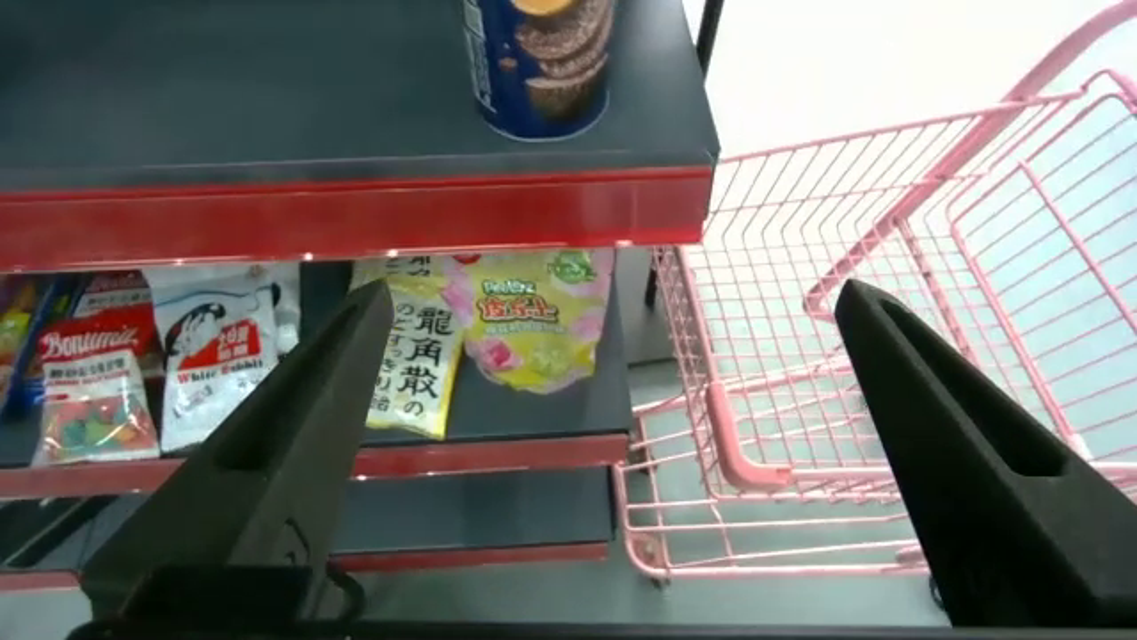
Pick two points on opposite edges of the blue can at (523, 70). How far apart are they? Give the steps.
Real size ≈ 5.7 cm
Endpoints: (471, 70), (604, 70)
Size in the image = 604 - 471 = 133 px
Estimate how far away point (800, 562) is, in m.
1.02
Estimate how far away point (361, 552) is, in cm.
96.5
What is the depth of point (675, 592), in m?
1.02
